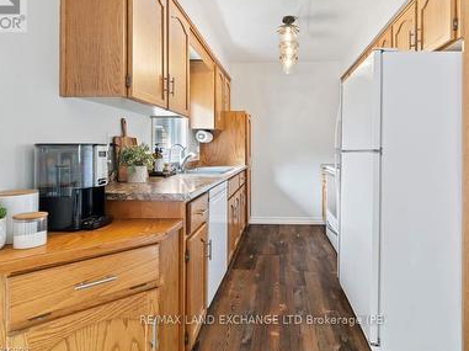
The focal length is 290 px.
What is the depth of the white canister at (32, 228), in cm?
97.9
